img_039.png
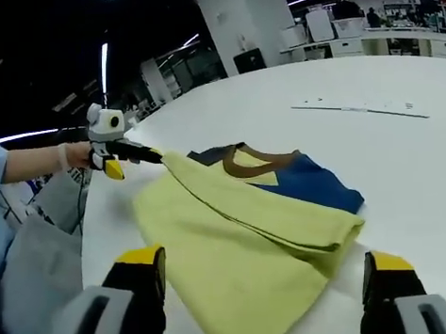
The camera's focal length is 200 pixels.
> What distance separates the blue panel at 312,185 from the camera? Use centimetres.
19.1
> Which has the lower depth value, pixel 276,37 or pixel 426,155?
pixel 426,155
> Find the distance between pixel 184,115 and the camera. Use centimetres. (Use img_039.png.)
82.8
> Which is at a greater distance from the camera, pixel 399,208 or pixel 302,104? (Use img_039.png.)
pixel 302,104
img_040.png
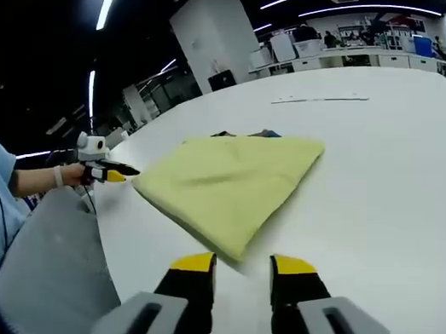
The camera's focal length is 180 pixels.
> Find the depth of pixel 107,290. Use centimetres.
17.6
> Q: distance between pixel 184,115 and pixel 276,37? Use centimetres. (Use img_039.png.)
242.4
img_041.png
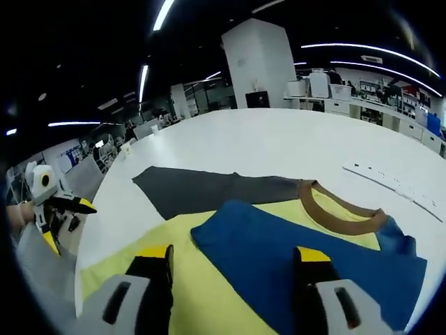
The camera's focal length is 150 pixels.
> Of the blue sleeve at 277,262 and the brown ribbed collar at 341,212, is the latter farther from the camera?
Yes
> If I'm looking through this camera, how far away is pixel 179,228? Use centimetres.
17.7
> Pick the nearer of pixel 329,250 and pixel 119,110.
pixel 329,250
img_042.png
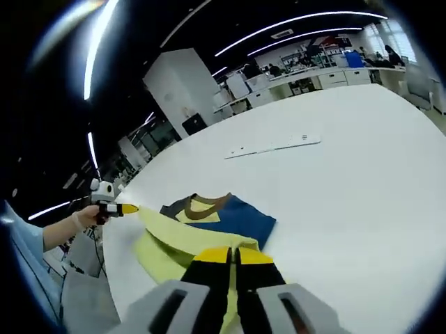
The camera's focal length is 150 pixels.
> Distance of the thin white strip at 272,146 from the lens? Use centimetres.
37.6
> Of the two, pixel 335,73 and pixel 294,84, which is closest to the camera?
pixel 335,73
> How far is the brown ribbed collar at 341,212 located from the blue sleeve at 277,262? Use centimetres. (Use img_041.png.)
10.7
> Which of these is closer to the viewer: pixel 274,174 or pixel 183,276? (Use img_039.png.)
pixel 183,276
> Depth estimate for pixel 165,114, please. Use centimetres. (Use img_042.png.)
291.1
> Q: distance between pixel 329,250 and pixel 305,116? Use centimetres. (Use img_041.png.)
63.3
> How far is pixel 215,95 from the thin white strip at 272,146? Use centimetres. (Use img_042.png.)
244.6
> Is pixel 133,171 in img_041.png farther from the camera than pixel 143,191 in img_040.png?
Yes
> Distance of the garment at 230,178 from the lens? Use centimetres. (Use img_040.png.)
24.6
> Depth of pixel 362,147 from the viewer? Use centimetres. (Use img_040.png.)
19.8
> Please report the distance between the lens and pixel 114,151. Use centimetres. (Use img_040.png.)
123.3
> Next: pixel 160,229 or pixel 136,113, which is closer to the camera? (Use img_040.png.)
pixel 160,229
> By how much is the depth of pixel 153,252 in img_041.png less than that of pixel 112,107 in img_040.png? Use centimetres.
461.6
